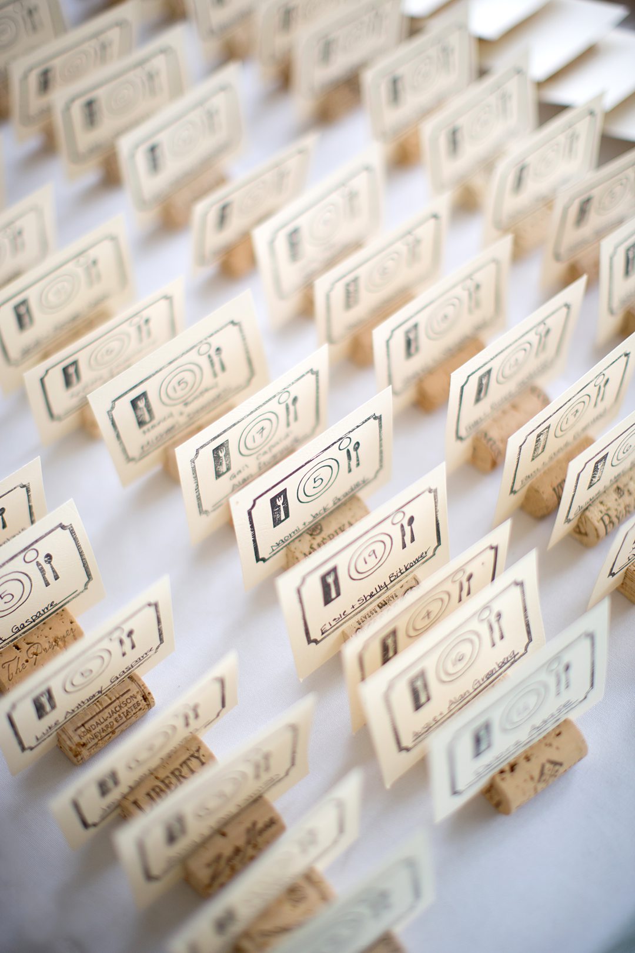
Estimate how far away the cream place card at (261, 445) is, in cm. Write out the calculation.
Opposite edges: (326, 347), (195, 542)
True span: about 10.3 cm
Apparent span = sqrt((326 - 195)^2 + (542 - 347)^2) = 235 px
Focal length: about 1510 px
Distance = focal length * true span / apparent span = 1510 * 10.3 / 235 = 66.2 cm
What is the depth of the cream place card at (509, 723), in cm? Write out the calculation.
Opposite edges: (606, 598), (436, 821)
True span: about 10.6 cm
Apparent span = sqrt((606 - 436)^2 + (821 - 598)^2) = 280 px
Distance = focal length * true span / apparent span = 1510 * 10.6 / 280 = 57.2 cm
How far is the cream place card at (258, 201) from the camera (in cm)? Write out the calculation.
Opposite edges: (316, 134), (226, 273)
True span: about 8.5 cm
Apparent span = sqrt((316 - 226)^2 + (273 - 134)^2) = 166 px
Distance = focal length * true span / apparent span = 1510 * 8.5 / 166 = 77.3 cm
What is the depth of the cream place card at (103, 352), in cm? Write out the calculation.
Opposite edges: (32, 412), (182, 315)
True span: about 8.3 cm
Apparent span = sqrt((182 - 32)^2 + (412 - 315)^2) = 179 px
Distance = focal length * true span / apparent span = 1510 * 8.3 / 179 = 70.0 cm
